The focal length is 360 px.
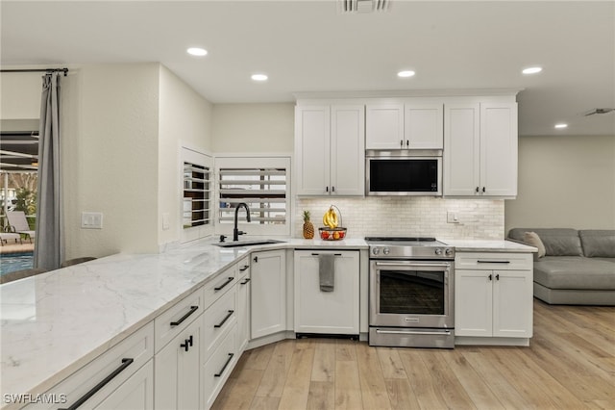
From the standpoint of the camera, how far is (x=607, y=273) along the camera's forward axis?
4.68 metres

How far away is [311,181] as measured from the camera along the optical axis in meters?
3.85

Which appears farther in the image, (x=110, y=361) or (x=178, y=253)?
(x=178, y=253)

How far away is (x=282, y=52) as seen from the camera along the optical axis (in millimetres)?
2752

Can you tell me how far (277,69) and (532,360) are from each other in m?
3.33

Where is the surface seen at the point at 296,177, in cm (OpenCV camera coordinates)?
(-12, -29, 390)

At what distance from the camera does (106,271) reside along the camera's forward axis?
2205 millimetres

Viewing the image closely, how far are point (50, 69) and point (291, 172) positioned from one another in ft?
7.83

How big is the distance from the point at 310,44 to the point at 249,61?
59 centimetres

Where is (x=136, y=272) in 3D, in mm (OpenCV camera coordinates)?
(-1030, 409, 2203)

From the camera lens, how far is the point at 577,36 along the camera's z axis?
2.44 meters

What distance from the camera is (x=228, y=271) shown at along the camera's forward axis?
8.65 feet

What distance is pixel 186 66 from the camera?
3051 mm

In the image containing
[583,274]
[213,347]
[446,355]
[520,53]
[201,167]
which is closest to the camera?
[213,347]

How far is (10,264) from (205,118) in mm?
2231

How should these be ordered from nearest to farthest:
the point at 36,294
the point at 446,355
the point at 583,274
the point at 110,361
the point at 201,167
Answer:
the point at 110,361, the point at 36,294, the point at 446,355, the point at 201,167, the point at 583,274

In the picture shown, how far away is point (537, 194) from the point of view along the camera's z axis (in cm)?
632

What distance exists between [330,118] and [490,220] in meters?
2.08

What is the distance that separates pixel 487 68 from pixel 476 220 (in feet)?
5.45

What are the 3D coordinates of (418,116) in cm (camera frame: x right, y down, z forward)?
(114, -90, 374)

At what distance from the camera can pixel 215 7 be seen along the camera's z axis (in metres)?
2.11

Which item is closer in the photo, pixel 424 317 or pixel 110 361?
pixel 110 361

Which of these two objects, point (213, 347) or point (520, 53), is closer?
point (213, 347)
